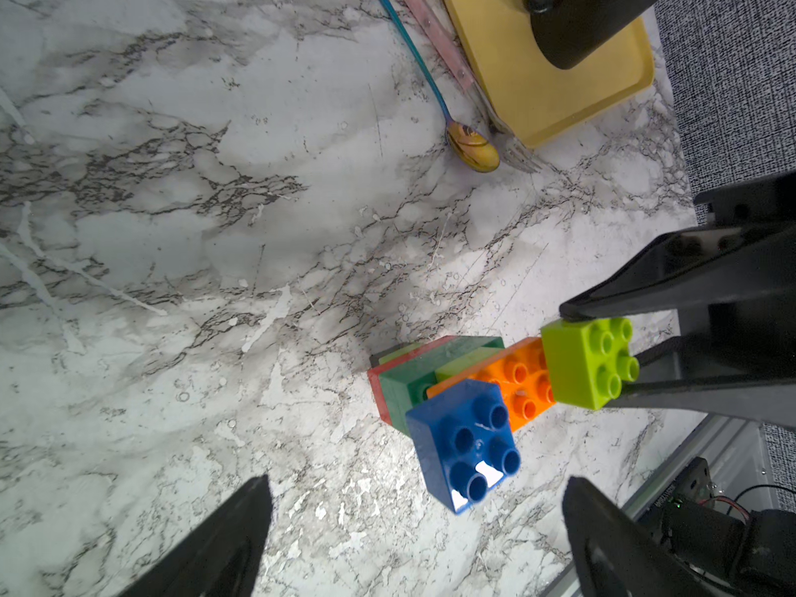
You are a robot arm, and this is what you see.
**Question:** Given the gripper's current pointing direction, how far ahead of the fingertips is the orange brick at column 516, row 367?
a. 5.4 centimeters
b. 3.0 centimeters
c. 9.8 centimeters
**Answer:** a. 5.4 centimeters

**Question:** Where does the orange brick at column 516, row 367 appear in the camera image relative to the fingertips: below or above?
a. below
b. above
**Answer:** b. above

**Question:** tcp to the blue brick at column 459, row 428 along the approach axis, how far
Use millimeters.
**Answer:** 19 millimeters.

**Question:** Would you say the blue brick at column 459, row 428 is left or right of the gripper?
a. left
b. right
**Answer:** b. right

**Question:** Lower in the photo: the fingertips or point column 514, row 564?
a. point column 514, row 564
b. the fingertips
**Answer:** a. point column 514, row 564

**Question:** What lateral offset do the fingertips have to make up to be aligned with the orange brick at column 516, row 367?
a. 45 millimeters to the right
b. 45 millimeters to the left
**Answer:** a. 45 millimeters to the right

